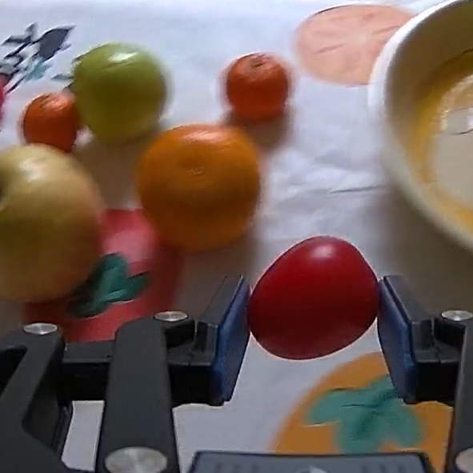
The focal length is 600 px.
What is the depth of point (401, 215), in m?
0.28
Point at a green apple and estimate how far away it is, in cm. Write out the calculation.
Pixel: (121, 84)
Endpoints: (108, 43), (133, 140)
Size in pixels = sqrt((133 - 108)**2 + (140 - 43)**2) = 100 px
True size ~ 5.3 cm
Distance from the camera = focal length * true size / size in pixels = 600 * 5.3 / 100 = 31.8 cm
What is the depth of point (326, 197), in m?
0.29
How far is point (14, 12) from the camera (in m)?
0.43
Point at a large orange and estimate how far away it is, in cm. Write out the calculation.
Pixel: (201, 174)
Endpoints: (198, 124), (198, 250)
Size in pixels = 250 - 124 = 126 px
True size ~ 5.6 cm
Distance from the camera = focal length * true size / size in pixels = 600 * 5.6 / 126 = 26.7 cm
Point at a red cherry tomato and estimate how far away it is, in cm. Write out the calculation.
Pixel: (311, 301)
Endpoints: (259, 343), (365, 261)
Size in pixels = sqrt((365 - 259)**2 + (343 - 261)**2) = 134 px
True size ~ 3.0 cm
Distance from the camera = focal length * true size / size in pixels = 600 * 3.0 / 134 = 13.4 cm
